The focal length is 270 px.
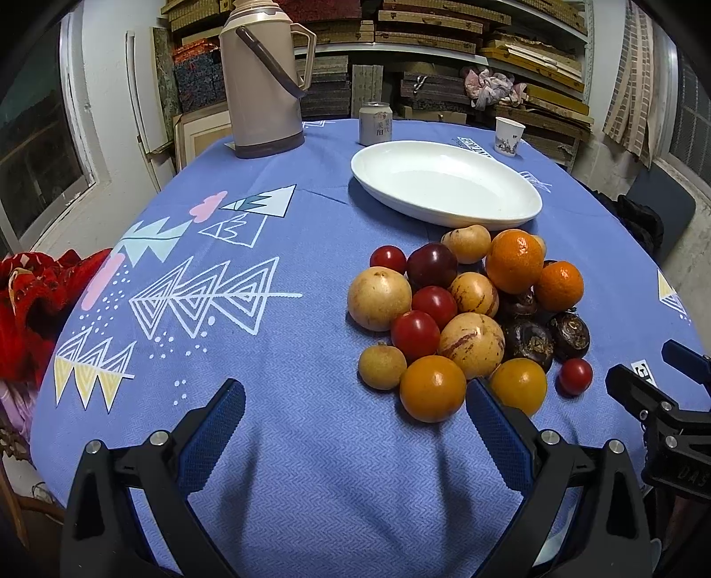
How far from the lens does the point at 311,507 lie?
0.115 m

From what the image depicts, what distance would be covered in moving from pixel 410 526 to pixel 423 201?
0.319m

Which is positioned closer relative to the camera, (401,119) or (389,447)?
(389,447)

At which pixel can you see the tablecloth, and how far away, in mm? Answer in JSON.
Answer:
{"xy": [267, 445], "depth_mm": 139}

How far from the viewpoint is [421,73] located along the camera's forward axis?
3.377ft

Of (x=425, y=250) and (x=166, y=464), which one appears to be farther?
(x=425, y=250)

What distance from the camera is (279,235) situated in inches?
10.88

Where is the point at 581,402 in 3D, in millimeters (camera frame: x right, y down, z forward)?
(167, 74, 142)

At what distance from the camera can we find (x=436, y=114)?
1183 millimetres

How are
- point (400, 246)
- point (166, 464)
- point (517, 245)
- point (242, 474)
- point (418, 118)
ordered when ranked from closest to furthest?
point (166, 464), point (242, 474), point (517, 245), point (400, 246), point (418, 118)

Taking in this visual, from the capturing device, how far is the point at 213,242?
276 mm

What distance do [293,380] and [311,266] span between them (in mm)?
110

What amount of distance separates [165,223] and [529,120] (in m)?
1.670

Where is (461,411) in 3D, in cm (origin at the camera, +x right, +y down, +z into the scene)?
(6.5, 6.7, 15.1)

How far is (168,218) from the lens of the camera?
1.058 feet

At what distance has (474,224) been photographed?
223 mm

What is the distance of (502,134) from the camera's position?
0.464m

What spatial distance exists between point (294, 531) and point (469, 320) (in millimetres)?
160
